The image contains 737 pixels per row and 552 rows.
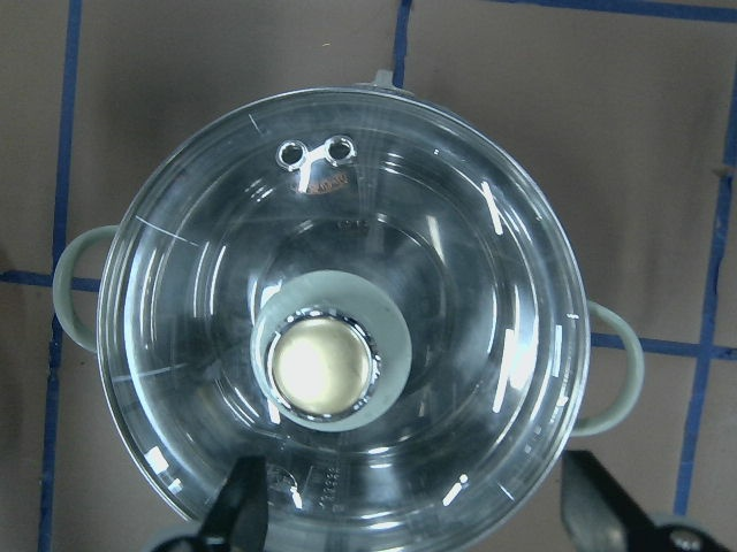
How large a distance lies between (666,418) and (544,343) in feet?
0.61

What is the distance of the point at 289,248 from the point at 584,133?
8.90 inches

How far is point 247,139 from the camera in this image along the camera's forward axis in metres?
0.27

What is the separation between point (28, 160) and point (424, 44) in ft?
1.01

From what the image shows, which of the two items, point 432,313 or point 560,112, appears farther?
point 560,112

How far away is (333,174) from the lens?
0.29 metres

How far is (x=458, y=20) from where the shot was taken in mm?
379

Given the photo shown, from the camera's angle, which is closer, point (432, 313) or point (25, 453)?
point (432, 313)

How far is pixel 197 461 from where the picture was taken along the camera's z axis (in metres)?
0.28

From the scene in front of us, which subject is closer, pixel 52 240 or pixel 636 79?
pixel 636 79

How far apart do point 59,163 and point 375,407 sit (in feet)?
1.09

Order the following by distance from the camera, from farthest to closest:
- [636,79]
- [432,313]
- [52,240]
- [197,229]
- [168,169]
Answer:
[52,240] > [636,79] > [432,313] > [197,229] > [168,169]

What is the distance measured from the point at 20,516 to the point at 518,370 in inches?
16.02

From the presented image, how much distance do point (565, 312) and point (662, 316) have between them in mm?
166

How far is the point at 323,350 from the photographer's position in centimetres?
19.8

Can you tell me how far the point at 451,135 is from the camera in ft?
0.87

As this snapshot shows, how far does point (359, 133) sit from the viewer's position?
275 mm

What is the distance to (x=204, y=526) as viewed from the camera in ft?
0.36

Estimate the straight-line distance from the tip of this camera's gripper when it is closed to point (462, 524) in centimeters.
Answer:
12.8

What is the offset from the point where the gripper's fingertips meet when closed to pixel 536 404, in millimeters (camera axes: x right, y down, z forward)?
(72, 8, 113)

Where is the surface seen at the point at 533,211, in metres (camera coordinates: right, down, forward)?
(0.078, -0.030, 0.262)

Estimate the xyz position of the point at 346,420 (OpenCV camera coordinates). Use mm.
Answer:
(-12, 59, 213)

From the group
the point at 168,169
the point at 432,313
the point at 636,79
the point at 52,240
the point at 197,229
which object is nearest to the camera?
the point at 168,169

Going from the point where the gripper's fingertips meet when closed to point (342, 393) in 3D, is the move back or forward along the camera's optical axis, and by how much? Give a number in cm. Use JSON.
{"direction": "forward", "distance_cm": 3.9}

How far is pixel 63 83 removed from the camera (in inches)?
15.51

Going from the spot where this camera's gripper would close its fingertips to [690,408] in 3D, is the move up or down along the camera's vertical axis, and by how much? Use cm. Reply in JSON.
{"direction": "down", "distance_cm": 4.0}

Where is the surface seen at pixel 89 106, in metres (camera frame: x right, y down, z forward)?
(-0.213, -0.124, 0.395)
